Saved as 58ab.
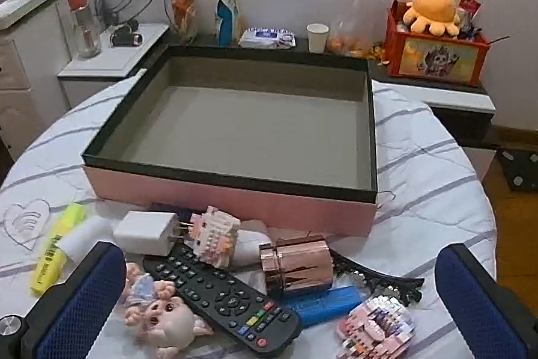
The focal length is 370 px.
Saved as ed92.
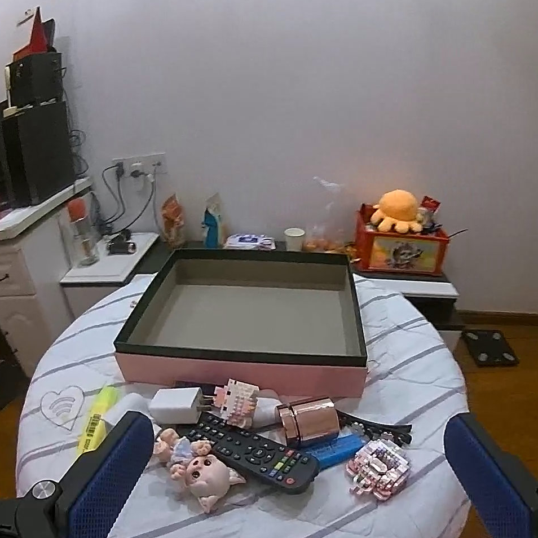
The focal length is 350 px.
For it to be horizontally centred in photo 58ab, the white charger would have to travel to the right.
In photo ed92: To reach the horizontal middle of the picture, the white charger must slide right.
